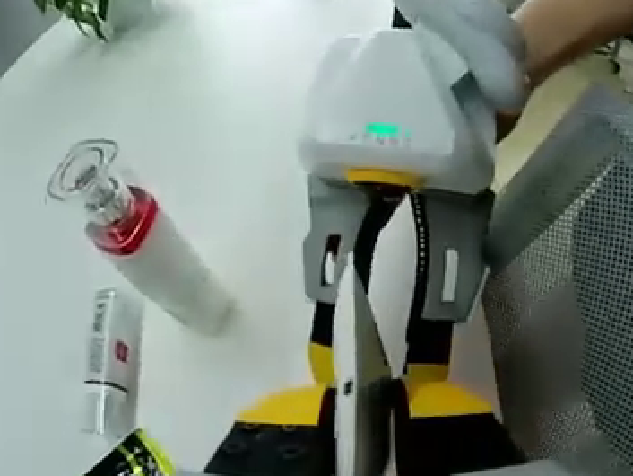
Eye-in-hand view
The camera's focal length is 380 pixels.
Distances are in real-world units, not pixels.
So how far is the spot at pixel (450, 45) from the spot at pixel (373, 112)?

3cm

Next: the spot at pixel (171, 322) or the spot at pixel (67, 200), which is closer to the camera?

The spot at pixel (67, 200)

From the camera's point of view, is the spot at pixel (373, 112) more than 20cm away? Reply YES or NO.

NO

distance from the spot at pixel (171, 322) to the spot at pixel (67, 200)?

17cm

